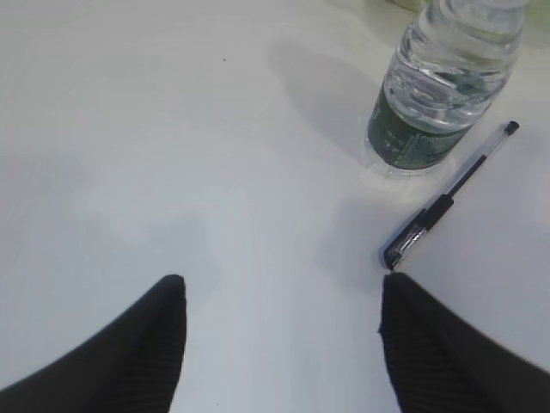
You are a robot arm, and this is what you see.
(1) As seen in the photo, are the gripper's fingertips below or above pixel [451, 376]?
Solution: above
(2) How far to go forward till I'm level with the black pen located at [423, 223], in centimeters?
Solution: 17.2 cm
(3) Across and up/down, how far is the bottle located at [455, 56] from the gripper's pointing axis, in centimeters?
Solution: 8.0 cm right, then 6.1 cm up
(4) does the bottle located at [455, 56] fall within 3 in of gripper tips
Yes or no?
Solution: no
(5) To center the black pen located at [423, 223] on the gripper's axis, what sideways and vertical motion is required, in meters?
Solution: 0.101 m right, then 0.055 m down
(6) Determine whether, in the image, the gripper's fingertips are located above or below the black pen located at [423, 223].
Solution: below
